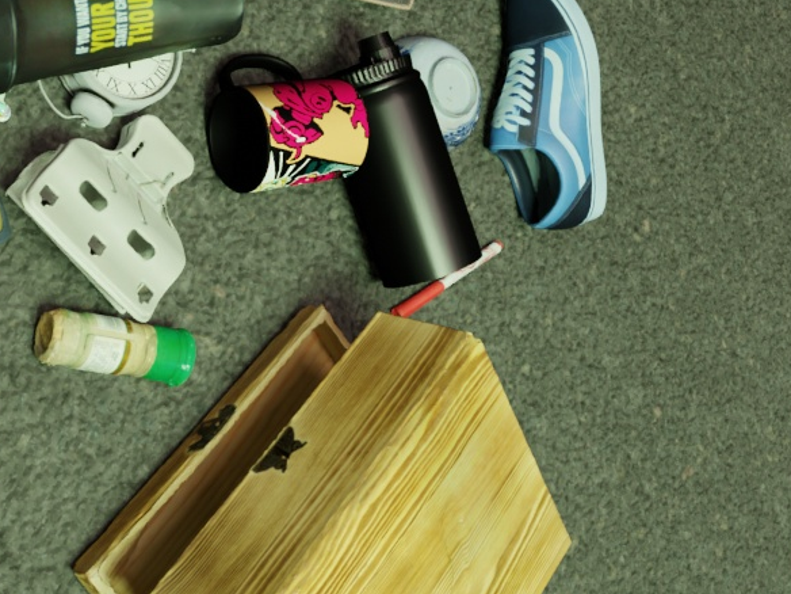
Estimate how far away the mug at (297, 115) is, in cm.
97.5
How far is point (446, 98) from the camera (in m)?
1.070
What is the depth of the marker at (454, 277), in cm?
108.3
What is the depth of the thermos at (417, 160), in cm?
102.3
